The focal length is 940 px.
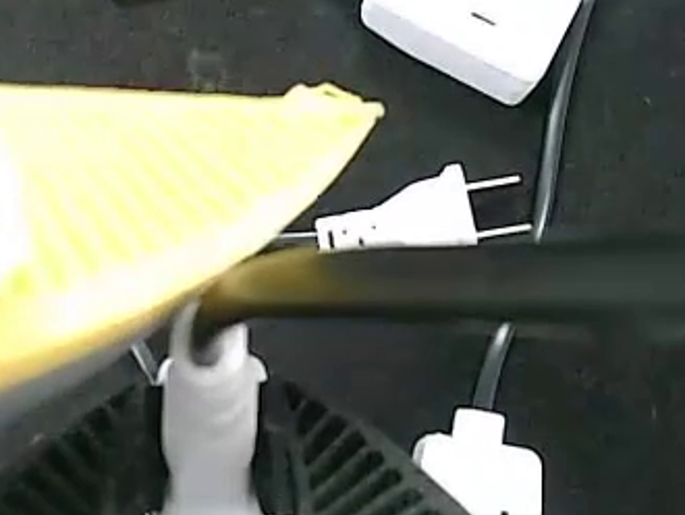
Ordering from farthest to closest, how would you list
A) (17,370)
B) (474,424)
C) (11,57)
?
(11,57)
(474,424)
(17,370)

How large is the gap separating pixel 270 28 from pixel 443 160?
58 mm

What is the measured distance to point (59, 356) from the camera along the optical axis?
0.233ft

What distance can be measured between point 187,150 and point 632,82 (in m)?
0.192

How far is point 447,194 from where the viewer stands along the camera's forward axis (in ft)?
0.779

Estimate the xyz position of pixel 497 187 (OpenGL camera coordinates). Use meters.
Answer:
(0.040, 0.018, -0.250)

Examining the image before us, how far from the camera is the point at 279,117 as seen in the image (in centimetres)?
11.0

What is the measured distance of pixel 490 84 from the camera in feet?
0.813

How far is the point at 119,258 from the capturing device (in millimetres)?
79

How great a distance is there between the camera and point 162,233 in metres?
0.085

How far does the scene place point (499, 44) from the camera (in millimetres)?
240

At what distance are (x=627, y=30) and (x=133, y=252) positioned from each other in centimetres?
21.4

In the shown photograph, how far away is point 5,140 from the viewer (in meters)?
0.080

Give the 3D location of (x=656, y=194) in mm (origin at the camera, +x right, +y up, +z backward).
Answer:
(82, 16, -254)

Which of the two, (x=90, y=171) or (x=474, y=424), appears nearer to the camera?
(x=90, y=171)

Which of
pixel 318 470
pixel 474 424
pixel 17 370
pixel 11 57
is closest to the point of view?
pixel 17 370

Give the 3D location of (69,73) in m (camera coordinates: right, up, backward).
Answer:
(-0.072, 0.048, -0.246)

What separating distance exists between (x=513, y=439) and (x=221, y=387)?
13.6 cm

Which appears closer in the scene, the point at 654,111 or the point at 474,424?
the point at 474,424

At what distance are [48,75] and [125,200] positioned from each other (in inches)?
6.91

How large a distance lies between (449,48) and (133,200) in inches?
6.71

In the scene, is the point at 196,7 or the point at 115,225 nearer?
the point at 115,225

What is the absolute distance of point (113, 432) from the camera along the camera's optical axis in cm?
11.5
